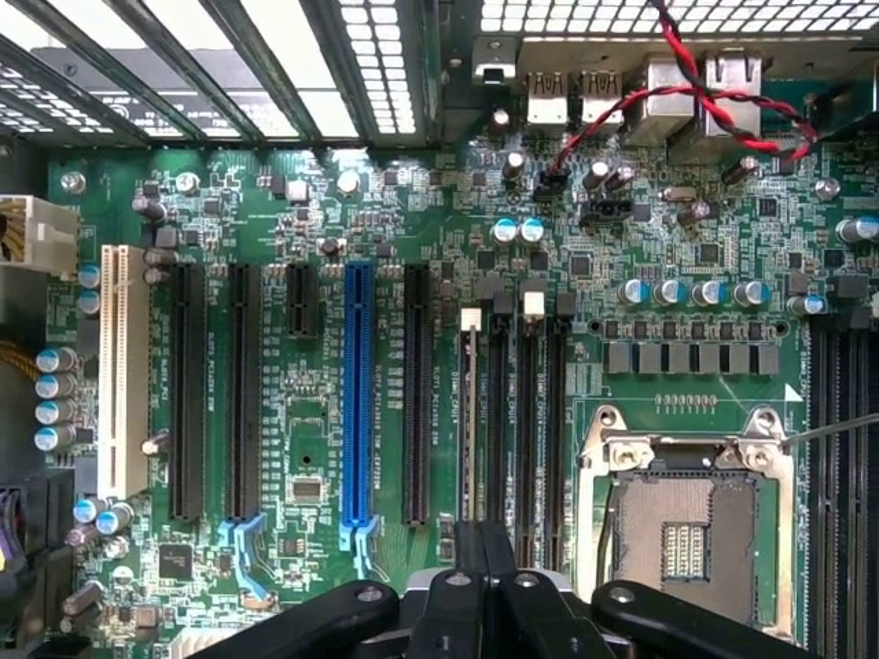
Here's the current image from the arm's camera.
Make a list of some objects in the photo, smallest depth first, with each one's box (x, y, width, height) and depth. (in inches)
white PCI slot: [98, 246, 52, 252]; 7.1 in
cylindrical capacitor: [721, 155, 39, 32]; 7.1 in
cylindrical capacitor: [677, 200, 34, 27]; 7.1 in
cylindrical capacitor: [582, 161, 28, 30]; 7.1 in
cylindrical capacitor: [786, 295, 42, 22]; 7.2 in
cylindrical capacitor: [836, 217, 43, 26]; 7.2 in
cylindrical capacitor: [501, 151, 24, 30]; 7.2 in
cylindrical capacitor: [732, 281, 37, 27]; 7.2 in
cylindrical capacitor: [691, 280, 33, 26]; 7.2 in
cylindrical capacitor: [618, 279, 32, 27]; 7.3 in
black RAM slot: [402, 265, 31, 261]; 7.3 in
cylindrical capacitor: [490, 217, 28, 29]; 7.3 in
black PCIe slot: [225, 264, 37, 256]; 7.3 in
cylindrical capacitor: [34, 372, 43, 28]; 7.3 in
cylindrical capacitor: [34, 398, 43, 28]; 7.3 in
cylindrical capacitor: [95, 502, 38, 33]; 7.3 in
black RAM slot: [168, 264, 39, 258]; 7.3 in
cylindrical capacitor: [132, 196, 34, 26]; 7.4 in
cylindrical capacitor: [36, 347, 41, 26]; 7.4 in
cylindrical capacitor: [62, 579, 41, 37]; 7.5 in

